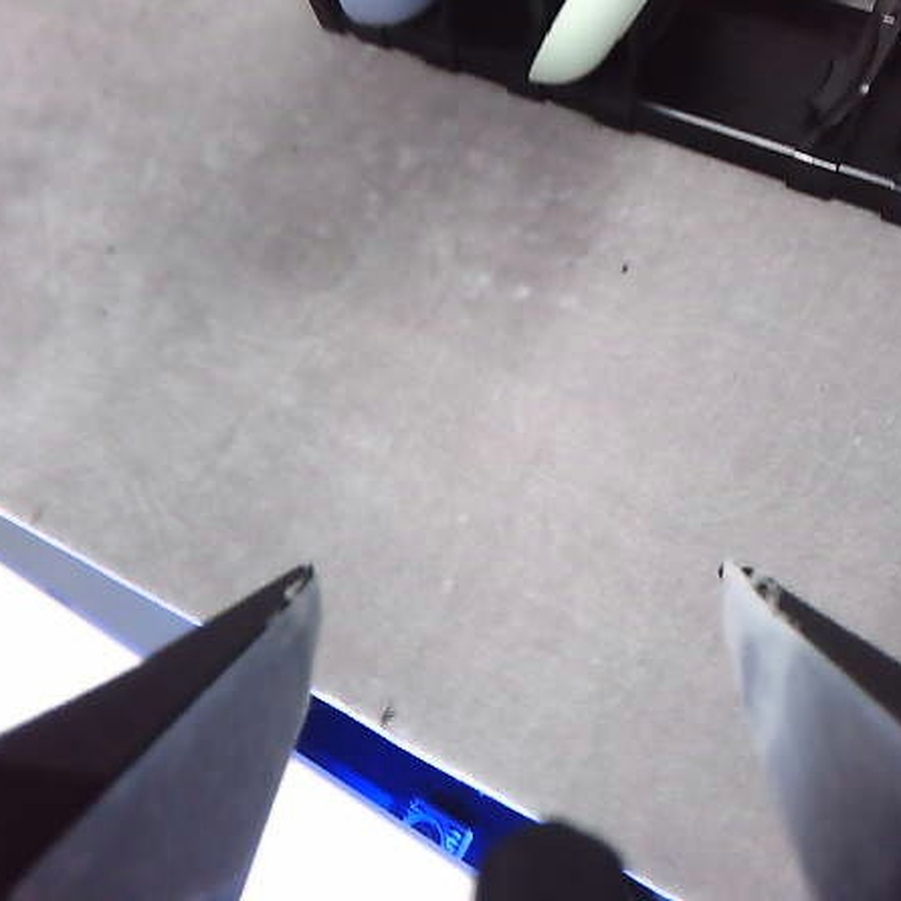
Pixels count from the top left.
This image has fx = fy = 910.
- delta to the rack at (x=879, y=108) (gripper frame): right: 0.18 metres; up: 0.05 metres; forward: 0.38 metres
